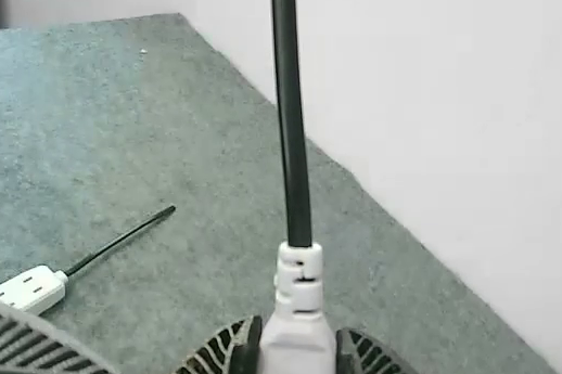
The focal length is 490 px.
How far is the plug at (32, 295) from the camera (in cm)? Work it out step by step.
Real size ≈ 3.5 cm
Opposite edges: (20, 273), (41, 312)
Apparent size = √((41 - 20)² + (312 - 273)²) = 44 px
Depth = focal length × real size / apparent size = 490 × 3.5 / 44 = 39.0 cm
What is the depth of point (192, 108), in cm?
60.9
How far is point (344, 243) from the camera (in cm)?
54.4
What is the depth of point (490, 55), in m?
0.45
